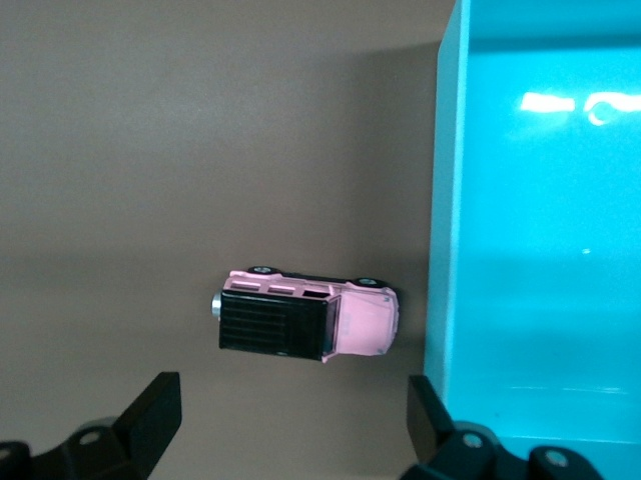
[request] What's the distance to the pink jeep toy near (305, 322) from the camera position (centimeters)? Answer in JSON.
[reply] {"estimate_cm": 25.3}
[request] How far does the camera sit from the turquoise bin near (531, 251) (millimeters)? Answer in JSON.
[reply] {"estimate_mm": 282}
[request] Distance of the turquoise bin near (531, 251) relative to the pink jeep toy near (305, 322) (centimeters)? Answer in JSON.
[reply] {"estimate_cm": 17.2}
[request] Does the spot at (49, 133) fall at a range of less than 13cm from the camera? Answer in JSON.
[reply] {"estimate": false}
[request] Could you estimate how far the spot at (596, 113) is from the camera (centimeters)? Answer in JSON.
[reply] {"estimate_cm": 26.4}
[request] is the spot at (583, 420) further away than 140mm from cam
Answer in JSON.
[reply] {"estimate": true}
